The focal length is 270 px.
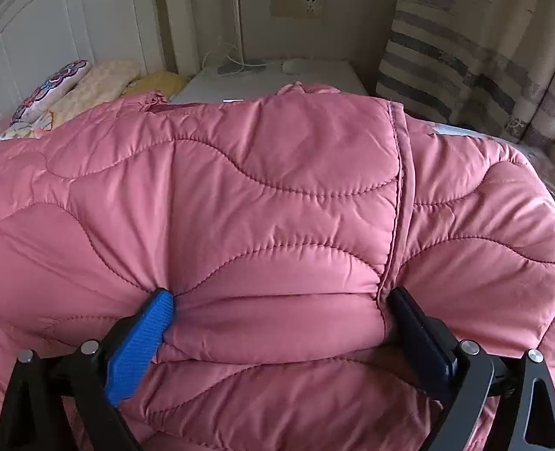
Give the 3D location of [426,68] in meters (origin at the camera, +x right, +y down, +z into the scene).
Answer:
(0.342, -0.359, 0.460)

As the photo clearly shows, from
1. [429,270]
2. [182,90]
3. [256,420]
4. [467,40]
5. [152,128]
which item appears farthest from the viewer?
[182,90]

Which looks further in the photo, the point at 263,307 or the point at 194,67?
the point at 194,67

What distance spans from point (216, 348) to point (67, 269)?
0.084m

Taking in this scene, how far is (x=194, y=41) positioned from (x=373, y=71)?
2.059 feet

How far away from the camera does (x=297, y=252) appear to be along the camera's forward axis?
94 millimetres

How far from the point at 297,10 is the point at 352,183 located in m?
0.848

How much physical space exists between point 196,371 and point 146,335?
2.3cm

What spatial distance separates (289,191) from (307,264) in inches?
1.17

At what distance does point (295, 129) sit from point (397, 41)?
611 millimetres

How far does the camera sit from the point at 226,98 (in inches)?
23.76

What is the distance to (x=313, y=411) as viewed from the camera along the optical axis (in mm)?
72

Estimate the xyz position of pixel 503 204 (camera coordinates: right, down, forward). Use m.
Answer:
(0.114, -0.010, 0.098)

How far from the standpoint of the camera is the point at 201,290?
0.318 ft

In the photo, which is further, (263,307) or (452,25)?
(452,25)

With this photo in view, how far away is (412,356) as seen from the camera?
3.09 inches

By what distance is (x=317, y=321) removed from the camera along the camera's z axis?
87mm

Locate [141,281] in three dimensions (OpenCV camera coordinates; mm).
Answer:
(-59, 24, 102)

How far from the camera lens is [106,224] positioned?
0.342ft

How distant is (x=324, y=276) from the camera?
0.092m

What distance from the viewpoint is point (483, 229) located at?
95 mm

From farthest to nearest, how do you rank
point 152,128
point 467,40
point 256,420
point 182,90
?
point 182,90, point 467,40, point 152,128, point 256,420

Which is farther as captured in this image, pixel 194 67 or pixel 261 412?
pixel 194 67
